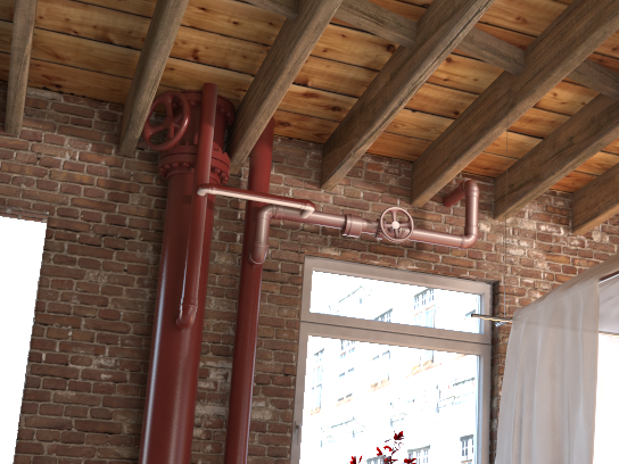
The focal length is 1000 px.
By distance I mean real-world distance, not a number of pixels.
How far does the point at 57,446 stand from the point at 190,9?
2.28m

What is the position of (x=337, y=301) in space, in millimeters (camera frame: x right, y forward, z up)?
(172, 6045, -421)

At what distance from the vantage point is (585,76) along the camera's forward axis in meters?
5.03

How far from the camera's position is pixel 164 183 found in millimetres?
5841

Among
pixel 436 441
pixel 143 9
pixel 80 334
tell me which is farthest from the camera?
pixel 436 441

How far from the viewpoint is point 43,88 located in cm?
577

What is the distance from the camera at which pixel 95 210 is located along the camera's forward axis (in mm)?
5689

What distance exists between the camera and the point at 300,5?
468cm

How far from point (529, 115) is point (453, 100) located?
0.47 m

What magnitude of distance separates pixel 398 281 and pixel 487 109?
4.39 feet

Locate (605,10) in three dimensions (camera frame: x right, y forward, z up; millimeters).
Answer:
(1284, 4304, 966)

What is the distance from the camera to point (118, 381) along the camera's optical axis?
17.9 ft

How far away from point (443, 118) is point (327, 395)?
1738 millimetres

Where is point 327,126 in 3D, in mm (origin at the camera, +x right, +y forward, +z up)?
(108, 5968, 614)

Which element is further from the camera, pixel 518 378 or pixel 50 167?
pixel 50 167

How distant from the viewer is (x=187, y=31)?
512cm

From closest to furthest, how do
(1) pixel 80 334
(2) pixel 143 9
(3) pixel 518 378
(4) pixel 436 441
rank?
(3) pixel 518 378, (2) pixel 143 9, (1) pixel 80 334, (4) pixel 436 441

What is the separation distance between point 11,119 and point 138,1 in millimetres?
1078

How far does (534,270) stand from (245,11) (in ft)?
8.66

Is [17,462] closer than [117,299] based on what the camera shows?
Yes

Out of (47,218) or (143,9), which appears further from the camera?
(47,218)

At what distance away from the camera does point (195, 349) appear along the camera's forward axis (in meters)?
5.33

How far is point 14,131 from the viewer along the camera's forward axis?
5.64m
